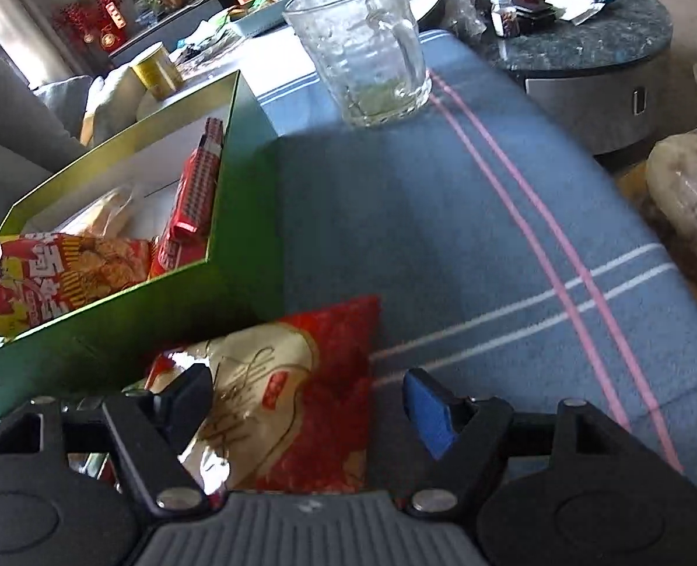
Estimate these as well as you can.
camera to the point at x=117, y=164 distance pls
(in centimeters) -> Approx. 29.6 cm
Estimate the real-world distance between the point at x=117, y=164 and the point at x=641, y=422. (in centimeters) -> Approx. 36.1 cm
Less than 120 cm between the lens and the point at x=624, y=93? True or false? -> True
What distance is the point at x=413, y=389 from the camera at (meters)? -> Approx. 0.122 m
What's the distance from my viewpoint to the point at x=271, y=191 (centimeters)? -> Approx. 24.3 cm
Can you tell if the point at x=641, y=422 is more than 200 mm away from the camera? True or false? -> False
